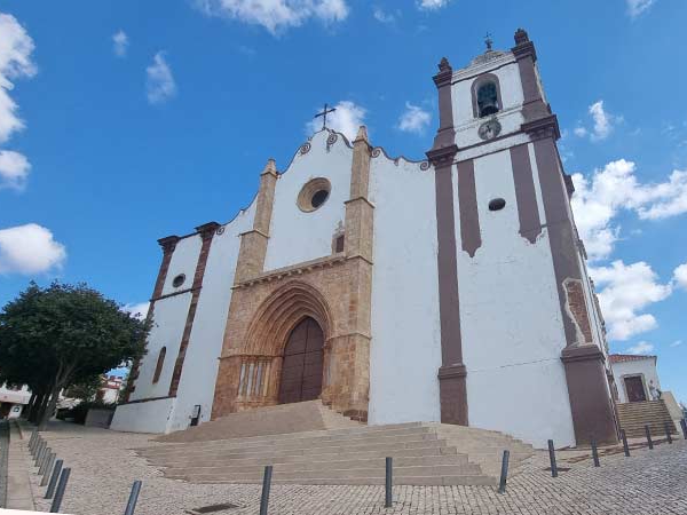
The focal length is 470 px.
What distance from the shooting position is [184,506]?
7.17m

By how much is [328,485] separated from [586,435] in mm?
7088

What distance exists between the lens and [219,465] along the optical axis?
10.7m

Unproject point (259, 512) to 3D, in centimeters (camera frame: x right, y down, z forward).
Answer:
(-114, 345, 641)

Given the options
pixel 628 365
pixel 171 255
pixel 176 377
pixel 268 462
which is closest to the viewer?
pixel 268 462

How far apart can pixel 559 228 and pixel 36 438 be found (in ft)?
53.8

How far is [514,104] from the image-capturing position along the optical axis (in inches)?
703

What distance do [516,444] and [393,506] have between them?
6.40 meters

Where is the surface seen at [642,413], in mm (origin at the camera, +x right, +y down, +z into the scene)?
(9373, 4891, 14508)

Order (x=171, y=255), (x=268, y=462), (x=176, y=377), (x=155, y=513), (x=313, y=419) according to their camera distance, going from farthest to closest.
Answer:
(x=171, y=255) > (x=176, y=377) > (x=313, y=419) > (x=268, y=462) > (x=155, y=513)

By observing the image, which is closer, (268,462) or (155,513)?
(155,513)

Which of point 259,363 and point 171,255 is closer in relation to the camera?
point 259,363

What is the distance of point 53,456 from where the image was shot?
403 inches

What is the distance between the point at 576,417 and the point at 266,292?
11.5 metres

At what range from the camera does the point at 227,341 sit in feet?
60.0

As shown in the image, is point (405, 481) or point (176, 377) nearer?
point (405, 481)

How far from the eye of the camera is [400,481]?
779cm

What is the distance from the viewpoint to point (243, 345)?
17.8m

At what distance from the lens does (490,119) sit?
58.5ft

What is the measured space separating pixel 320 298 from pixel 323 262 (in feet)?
4.37

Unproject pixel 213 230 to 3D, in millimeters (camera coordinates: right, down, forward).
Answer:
(-6399, -1328, 23384)

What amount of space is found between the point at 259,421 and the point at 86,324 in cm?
815

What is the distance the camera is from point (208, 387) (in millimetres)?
18762
